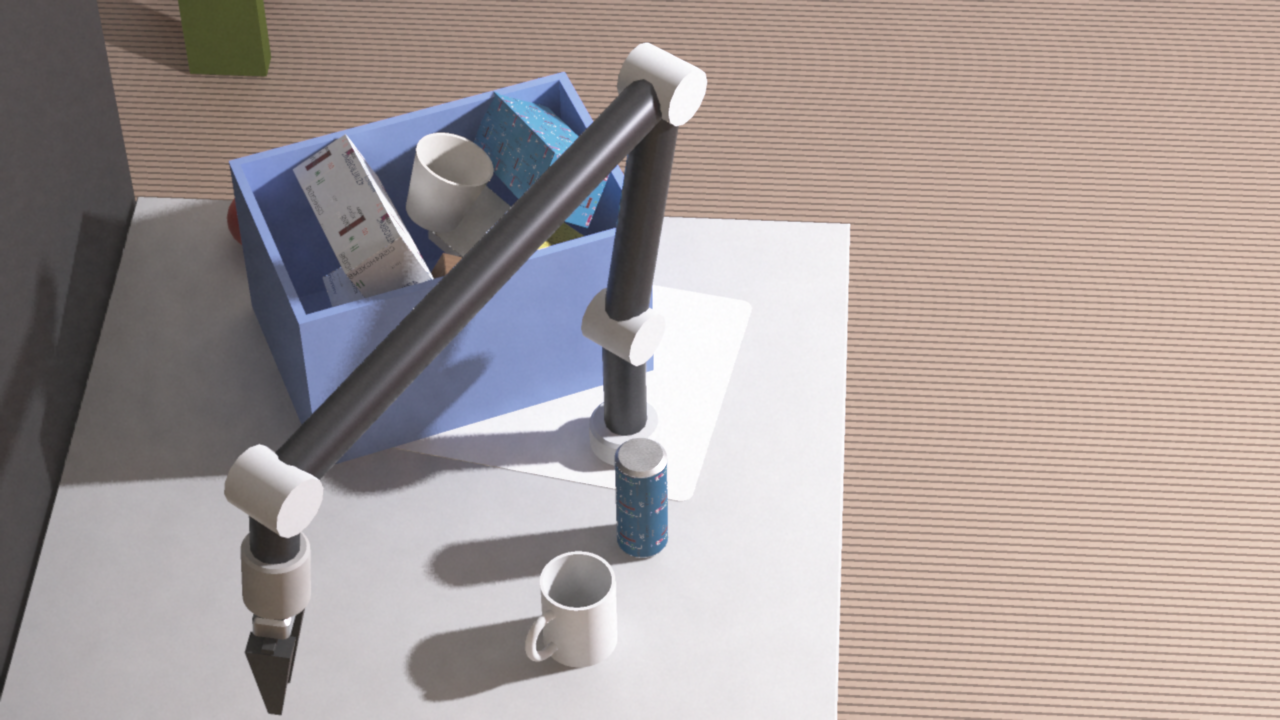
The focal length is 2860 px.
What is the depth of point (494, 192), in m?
3.20
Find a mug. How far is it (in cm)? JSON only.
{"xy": [576, 611], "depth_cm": 277.9}
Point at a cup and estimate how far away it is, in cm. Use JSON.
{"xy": [446, 181], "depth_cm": 298.6}
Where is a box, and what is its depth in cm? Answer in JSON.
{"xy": [360, 220], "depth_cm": 294.1}
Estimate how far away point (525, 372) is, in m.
3.04
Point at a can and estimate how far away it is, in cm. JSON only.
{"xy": [641, 497], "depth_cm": 286.5}
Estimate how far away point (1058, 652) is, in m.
3.67
